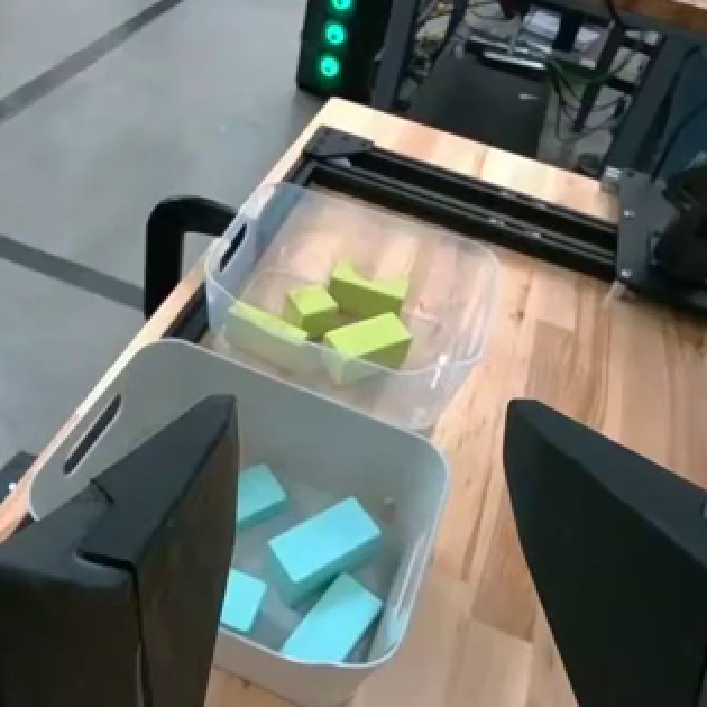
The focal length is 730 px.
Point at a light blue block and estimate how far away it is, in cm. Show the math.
Location: (333, 627)
Edges: (312, 611), (356, 645)
Apparent span = sqrt((356 - 312)^2 + (645 - 611)^2) = 56 px
True span ≈ 2.9 cm
Distance from the camera = focal length * true span / apparent span = 730 * 2.9 / 56 = 37.8 cm
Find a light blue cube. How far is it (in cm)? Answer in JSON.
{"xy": [259, 490], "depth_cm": 44.3}
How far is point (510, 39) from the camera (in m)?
2.723
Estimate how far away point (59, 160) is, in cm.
221.9
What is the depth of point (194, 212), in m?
0.600
